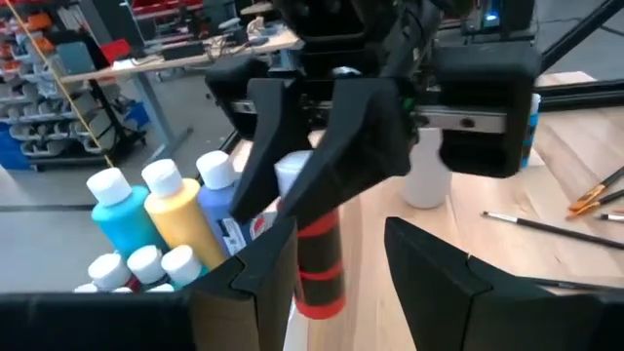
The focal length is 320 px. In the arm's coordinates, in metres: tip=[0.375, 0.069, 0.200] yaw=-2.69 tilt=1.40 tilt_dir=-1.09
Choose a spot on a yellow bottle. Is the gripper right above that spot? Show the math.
Yellow bottle: at (172, 205)
Going straight down, the gripper lands: below the image
Gap right in the image ≈ -0.143 m
Gap up in the image ≈ 0.133 m
Image right, in the arm's axes = (cos(yaw), sin(yaw)) = (cos(-2.69), sin(-2.69)) = (-0.900, -0.436)
Image up, in the arm's axes = (-sin(yaw), cos(yaw)) = (0.436, -0.900)
Move = gap right × image right + gap up × image up = -0.143 × (-0.900, -0.436) + 0.133 × (0.436, -0.900) = (0.187, -0.057) m
Target = tip + move = (0.375, 0.069) + (0.187, -0.057) = (0.562, 0.012) m
Distance to move = √(0.187² + (-0.057)²) = 0.195 m
Lined up (within 0.02 m)? 0.195 ≥ 0.02, so no
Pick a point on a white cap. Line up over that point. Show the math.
White cap: at (109, 186)
Going straight down, the gripper lands: below the image
Gap right in the image ≈ -0.195 m
Gap up in the image ≈ 0.143 m
Image right, in the arm's axes = (cos(yaw), sin(yaw)) = (cos(-2.69), sin(-2.69)) = (-0.900, -0.436)
Image up, in the arm's axes = (-sin(yaw), cos(yaw)) = (0.436, -0.900)
Move = gap right × image right + gap up × image up = -0.195 × (-0.900, -0.436) + 0.143 × (0.436, -0.900) = (0.238, -0.044) m
Target = tip + move = (0.375, 0.069) + (0.238, -0.044) = (0.613, 0.025) m
Distance to move = √(0.238² + (-0.044)²) = 0.242 m
Already lined up (within 0.02 m)? 0.242 ≥ 0.02, so no
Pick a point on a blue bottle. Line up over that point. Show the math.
Blue bottle: at (120, 215)
Going straight down, the gripper lands: below the image
Gap right in the image ≈ -0.192 m
Gap up in the image ≈ 0.132 m
Image right, in the arm's axes = (cos(yaw), sin(yaw)) = (cos(-2.69), sin(-2.69)) = (-0.900, -0.436)
Image up, in the arm's axes = (-sin(yaw), cos(yaw)) = (0.436, -0.900)
Move = gap right × image right + gap up × image up = -0.192 × (-0.900, -0.436) + 0.132 × (0.436, -0.900) = (0.230, -0.035) m
Target = tip + move = (0.375, 0.069) + (0.230, -0.035) = (0.605, 0.034) m
Distance to move = √(0.230² + (-0.035)²) = 0.233 m
Already lined up (within 0.02 m)? 0.233 ≥ 0.02, so no
